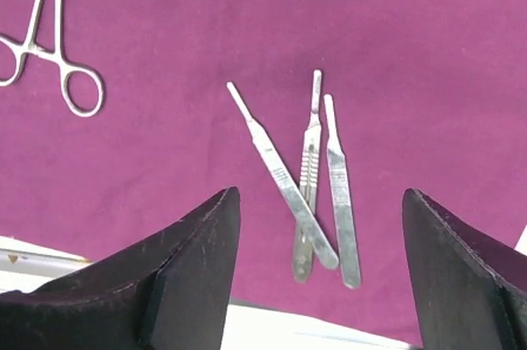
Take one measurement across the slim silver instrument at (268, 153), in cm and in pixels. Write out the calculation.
Physical span ~ 12.7 cm
Edge pixels: (227, 82), (334, 268)
Apparent span = sqrt((334 - 227)**2 + (268 - 82)**2) = 215 px
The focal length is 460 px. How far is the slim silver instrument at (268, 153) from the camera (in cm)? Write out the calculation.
Depth = focal length * physical span / apparent span = 460 * 12.7 / 215 = 27.2 cm
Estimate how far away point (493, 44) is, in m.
0.22
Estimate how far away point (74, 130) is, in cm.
26.2
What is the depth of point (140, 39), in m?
0.23
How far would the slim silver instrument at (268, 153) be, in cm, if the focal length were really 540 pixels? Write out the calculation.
Depth = focal length * physical span / apparent span = 540 * 12.7 / 215 = 31.9 cm
